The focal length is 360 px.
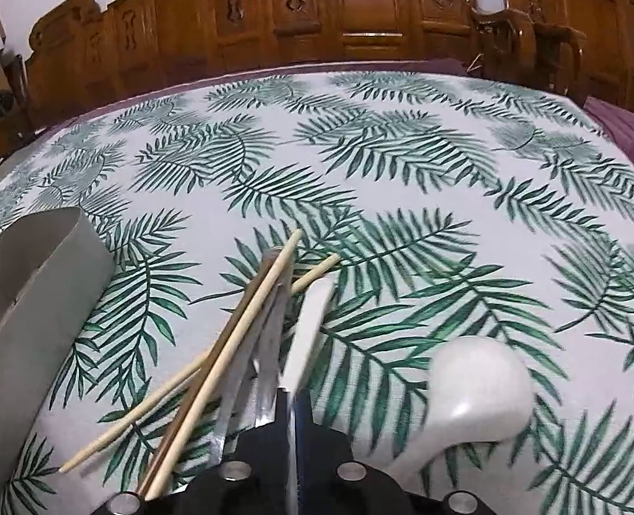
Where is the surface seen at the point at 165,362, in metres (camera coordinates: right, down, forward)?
(-0.081, 0.055, 0.172)

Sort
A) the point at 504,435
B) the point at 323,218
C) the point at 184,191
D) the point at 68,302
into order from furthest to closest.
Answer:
the point at 184,191 → the point at 323,218 → the point at 68,302 → the point at 504,435

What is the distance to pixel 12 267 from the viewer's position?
23.1 centimetres

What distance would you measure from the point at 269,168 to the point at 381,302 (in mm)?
176

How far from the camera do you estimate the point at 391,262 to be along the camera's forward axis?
209 mm

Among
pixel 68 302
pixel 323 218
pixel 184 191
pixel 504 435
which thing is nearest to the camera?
pixel 504 435

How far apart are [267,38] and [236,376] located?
1252 mm

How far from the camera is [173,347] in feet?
0.585

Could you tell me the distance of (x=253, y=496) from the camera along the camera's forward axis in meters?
0.067

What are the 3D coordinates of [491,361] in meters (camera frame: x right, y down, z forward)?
(0.075, 0.041, 0.133)

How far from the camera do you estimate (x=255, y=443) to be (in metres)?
0.089

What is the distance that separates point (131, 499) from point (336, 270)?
0.548ft

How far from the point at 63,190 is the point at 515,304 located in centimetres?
50.8

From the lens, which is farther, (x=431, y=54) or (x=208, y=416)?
(x=431, y=54)

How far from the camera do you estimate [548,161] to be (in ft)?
0.955

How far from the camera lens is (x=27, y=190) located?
1.429 feet

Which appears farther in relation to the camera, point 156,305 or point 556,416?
point 156,305

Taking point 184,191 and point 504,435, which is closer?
point 504,435

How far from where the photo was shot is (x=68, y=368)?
17.5 cm

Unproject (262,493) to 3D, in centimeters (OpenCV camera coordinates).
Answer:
(-1.2, 5.4, 6.8)

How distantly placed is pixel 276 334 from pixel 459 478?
108mm

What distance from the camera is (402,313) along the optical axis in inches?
7.13

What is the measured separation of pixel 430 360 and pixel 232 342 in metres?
0.090
